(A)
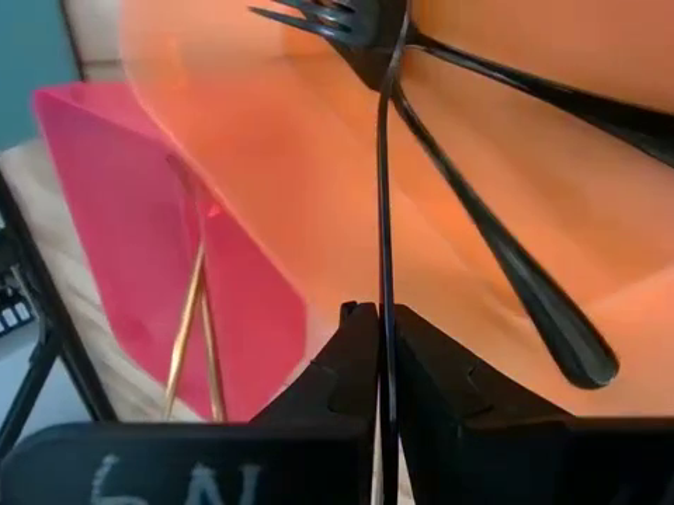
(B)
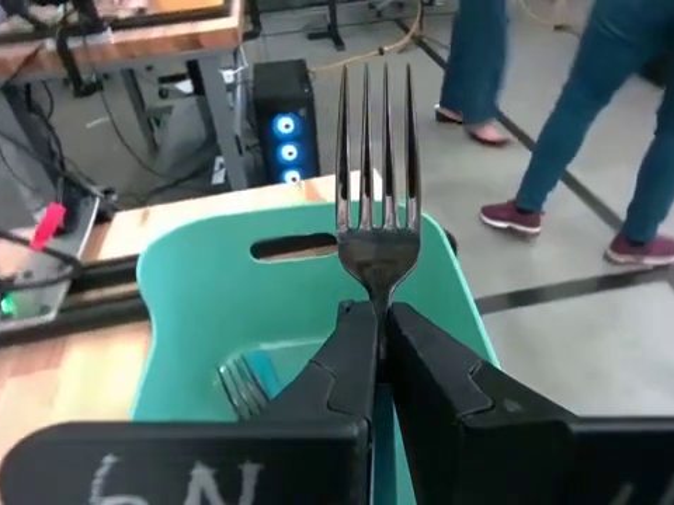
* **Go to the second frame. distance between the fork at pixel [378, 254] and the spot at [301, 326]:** 25.6 centimeters
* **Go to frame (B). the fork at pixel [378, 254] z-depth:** 11.3 centimeters
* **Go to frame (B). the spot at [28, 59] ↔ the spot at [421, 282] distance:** 132.9 centimeters
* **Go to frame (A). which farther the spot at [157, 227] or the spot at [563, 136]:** the spot at [157, 227]
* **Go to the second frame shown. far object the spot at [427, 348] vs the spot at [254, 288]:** the spot at [254, 288]
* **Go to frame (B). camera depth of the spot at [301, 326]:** 36.0 centimeters
